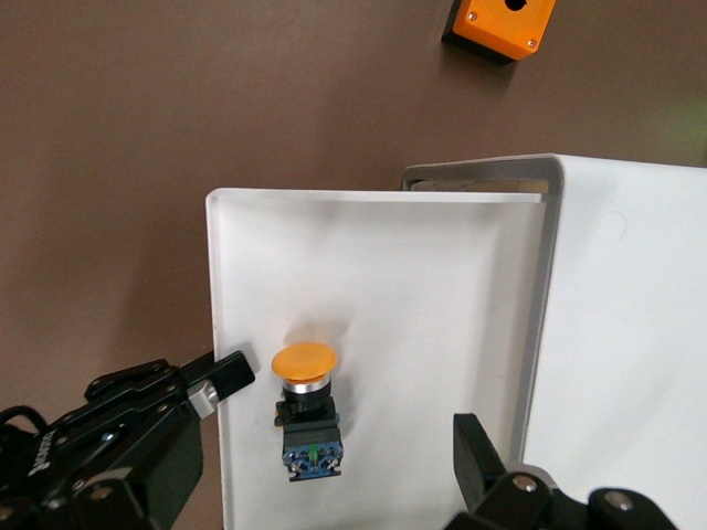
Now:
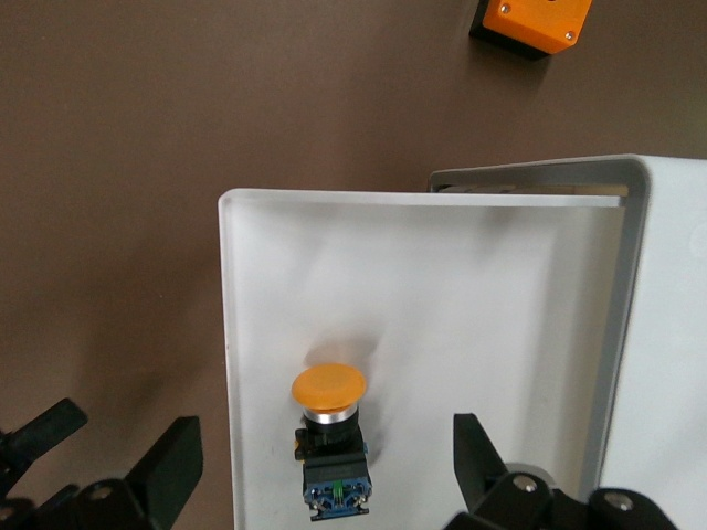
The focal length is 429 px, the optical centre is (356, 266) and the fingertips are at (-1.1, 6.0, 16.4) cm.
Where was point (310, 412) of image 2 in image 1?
[287, 384]
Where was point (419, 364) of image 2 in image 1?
[384, 346]
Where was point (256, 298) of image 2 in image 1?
[240, 284]
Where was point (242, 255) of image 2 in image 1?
[227, 246]
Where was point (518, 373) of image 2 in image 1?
[467, 357]
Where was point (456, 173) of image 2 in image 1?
[424, 169]
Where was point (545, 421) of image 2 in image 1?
[489, 402]
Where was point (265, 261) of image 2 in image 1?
[248, 251]
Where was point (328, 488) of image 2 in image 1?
[304, 452]
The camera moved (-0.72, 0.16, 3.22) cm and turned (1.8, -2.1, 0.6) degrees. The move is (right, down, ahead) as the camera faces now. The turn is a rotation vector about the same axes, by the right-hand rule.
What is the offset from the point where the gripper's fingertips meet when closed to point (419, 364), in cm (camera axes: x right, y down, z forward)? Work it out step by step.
Same point in image 1: (384, 346)
Lens distortion: small
Corrected for the turn = (384, 346) rotated by (-1.8, 2.1, -0.6) degrees = (401, 360)
Shift in x = 401 − 419 = -18 px
Pixels from centre = 401 − 356 = 45 px
Depth = (focal length × move right − pixels from centre × move ahead) / shift = (429 × (-0.72) − 45 × 3.22) / (-18) = (-308.88 − 144.9) / (-18) = -453.78 / (-18) = 25.2 cm
Right of the camera = (x − centre x) × depth / focal length = (419 − 356) × 25.2 / 429 = 3.7 cm
Down from the camera = (y − centre y) × depth / focal length = (364 − 266) × 25.2 / 429 = 5.8 cm
From the fingertips = (right, down, depth) − fingertips = (3.7, 5.8, 25.2) − (-1.1, 6.0, 16.4) = (4.8, -0.2, 8.8) cm
Between the fingers? no
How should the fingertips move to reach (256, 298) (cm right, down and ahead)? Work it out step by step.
Same point in image 1: (240, 284)
Lens distortion: small
Corrected for the turn = (240, 284) rotated by (-1.8, 2.1, -0.6) degrees = (257, 298)
Shift in x = 257 − 256 = 1 px, too small to triangulate
Depth by eye ≈ 22.8 cm
Right of the camera = (x − centre x) × depth / focal length = (256 − 356) × 22.8 / 429 = -5.3 cm
Down from the camera = (y − centre y) × depth / focal length = (298 − 266) × 22.8 / 429 = 1.7 cm
From the fingertips = (right, down, depth) − fingertips = (-5.3, 1.7, 22.8) − (-1.1, 6.0, 16.4) = (-4.2, -4.3, 6.4) cm
Between the fingers? no
